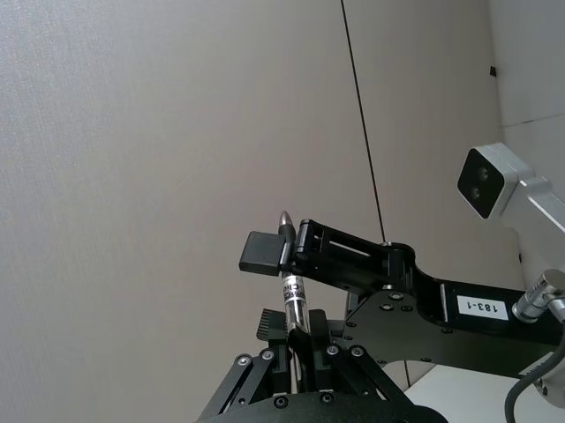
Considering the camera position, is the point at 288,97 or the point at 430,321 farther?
the point at 288,97

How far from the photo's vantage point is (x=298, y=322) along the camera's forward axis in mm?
153

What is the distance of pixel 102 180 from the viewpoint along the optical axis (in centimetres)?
29.0

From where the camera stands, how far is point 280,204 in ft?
1.282

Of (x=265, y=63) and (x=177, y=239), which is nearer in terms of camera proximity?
(x=177, y=239)

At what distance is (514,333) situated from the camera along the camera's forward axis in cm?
15.1

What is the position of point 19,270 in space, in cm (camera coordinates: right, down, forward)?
(-19.7, 4.7, 25.6)

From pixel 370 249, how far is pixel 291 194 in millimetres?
255

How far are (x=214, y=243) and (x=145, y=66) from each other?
17.6 cm

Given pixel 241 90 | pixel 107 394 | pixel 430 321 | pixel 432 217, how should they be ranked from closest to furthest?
pixel 430 321, pixel 107 394, pixel 241 90, pixel 432 217

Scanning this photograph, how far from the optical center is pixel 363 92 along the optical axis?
18.57 inches

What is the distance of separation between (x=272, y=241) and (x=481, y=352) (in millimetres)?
114

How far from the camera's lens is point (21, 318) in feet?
0.837

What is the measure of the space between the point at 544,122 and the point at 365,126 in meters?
0.399

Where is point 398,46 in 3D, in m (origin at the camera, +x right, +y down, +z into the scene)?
(0.172, -0.240, 0.517)

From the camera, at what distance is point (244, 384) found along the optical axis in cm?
13.2

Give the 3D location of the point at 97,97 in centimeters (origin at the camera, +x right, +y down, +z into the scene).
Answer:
(-15.7, -9.2, 29.0)

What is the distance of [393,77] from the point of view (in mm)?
509

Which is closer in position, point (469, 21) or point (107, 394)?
point (107, 394)

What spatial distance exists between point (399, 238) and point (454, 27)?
398 mm

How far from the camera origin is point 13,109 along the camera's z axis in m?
0.259

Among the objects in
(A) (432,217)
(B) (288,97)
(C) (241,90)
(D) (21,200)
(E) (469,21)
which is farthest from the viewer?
(E) (469,21)

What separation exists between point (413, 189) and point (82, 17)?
458mm
